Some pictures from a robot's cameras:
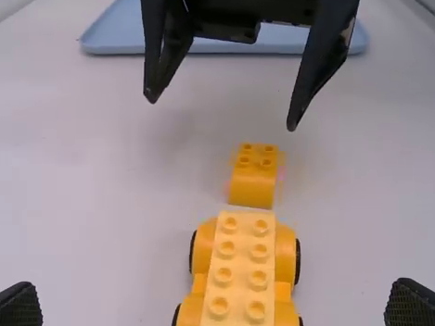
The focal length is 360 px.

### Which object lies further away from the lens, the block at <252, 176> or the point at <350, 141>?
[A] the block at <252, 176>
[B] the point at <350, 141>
B

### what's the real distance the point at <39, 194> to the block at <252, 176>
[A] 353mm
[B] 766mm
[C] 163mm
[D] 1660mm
C

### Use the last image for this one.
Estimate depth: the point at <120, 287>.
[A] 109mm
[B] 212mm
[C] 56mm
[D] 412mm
B

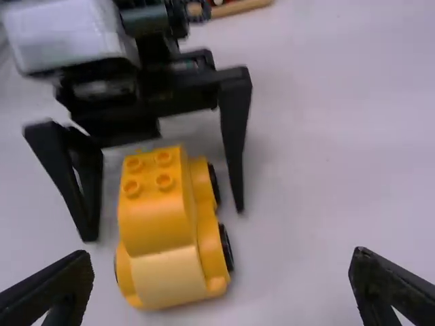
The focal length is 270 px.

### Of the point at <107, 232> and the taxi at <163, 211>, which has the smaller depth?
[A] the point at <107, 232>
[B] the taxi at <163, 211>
B

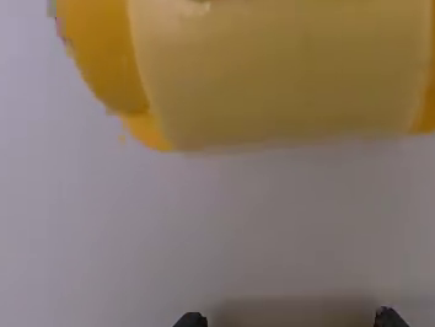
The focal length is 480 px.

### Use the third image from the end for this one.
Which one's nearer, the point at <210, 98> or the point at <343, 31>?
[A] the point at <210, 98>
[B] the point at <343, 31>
B

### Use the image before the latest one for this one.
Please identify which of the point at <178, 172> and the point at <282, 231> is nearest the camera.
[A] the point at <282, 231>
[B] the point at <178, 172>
B

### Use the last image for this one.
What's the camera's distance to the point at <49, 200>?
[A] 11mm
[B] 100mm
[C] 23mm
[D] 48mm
B

